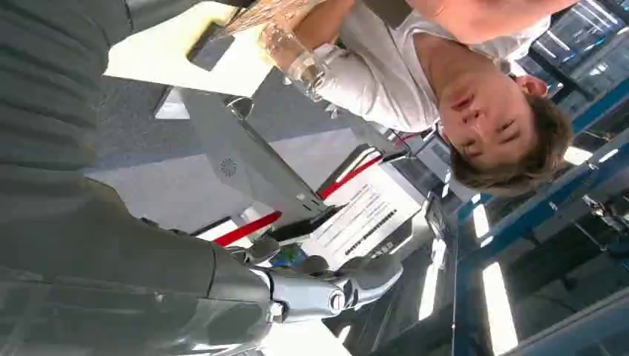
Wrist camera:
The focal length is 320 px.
Input: Which of these is closer to the viewer: the spot at column 207, row 125 or the spot at column 203, row 50? Tell me briefly.
Output: It's the spot at column 203, row 50.
Input: Of the spot at column 187, row 96 and the spot at column 472, row 298, is the latter farther from the camera?
Output: yes
Input: Is the distance from the camera to the spot at column 495, row 251 smaller than the distance from the camera to the spot at column 475, row 341?
Output: no
Input: Compute the depth of the spot at column 527, row 236 in camera coordinates. Answer in m. Tell me briefly.
Output: 3.67 meters, roughly.
Input: What's the distance between the spot at column 472, row 298 and the spot at column 495, row 251 (m)? Tell me briefly.
Output: Straight line: 0.64 meters.
